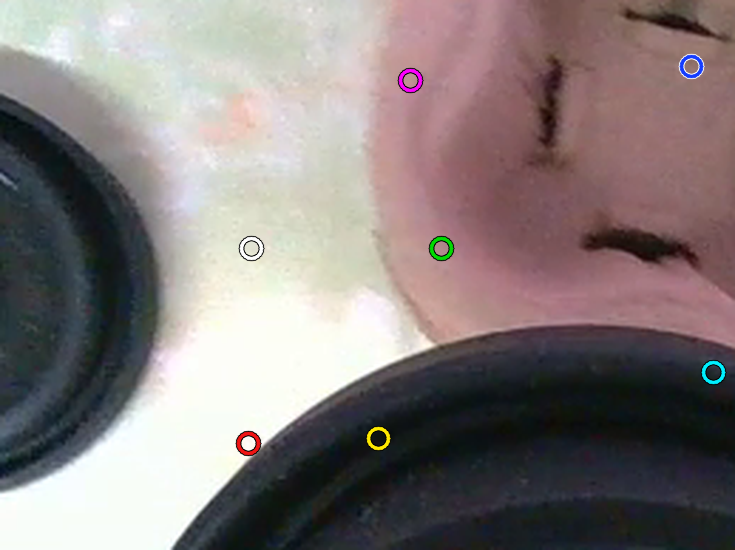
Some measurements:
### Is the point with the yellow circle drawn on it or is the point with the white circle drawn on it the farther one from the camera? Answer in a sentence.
The point with the white circle drawn on it is more distant.

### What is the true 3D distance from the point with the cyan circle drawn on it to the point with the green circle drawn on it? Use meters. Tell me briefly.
About 0.088 metres apart.

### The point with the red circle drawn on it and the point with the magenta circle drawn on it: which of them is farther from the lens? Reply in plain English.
Looks like the point with the red circle drawn on it.

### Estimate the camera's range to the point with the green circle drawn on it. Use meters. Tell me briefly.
0.176 metres, roughly.

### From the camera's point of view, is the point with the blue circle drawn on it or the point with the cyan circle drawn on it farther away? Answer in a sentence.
The point with the blue circle drawn on it is farther.

